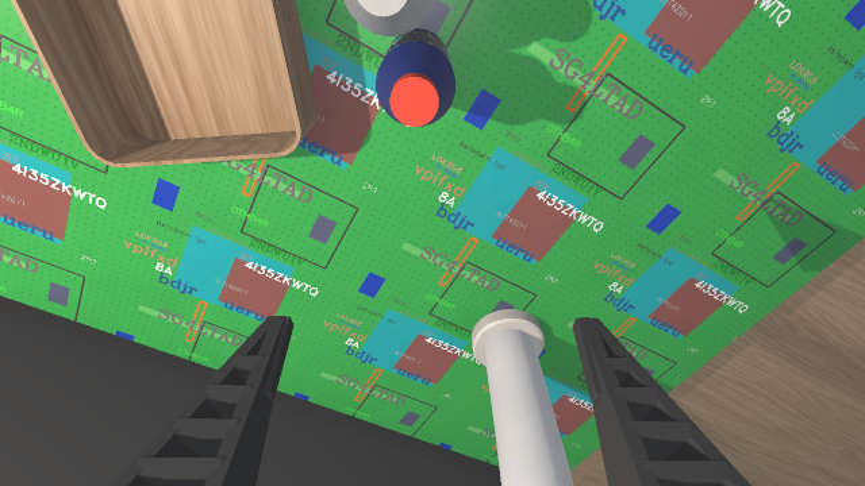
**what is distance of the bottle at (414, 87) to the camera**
26.3 cm

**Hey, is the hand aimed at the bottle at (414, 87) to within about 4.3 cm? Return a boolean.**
true

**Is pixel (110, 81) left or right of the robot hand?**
left

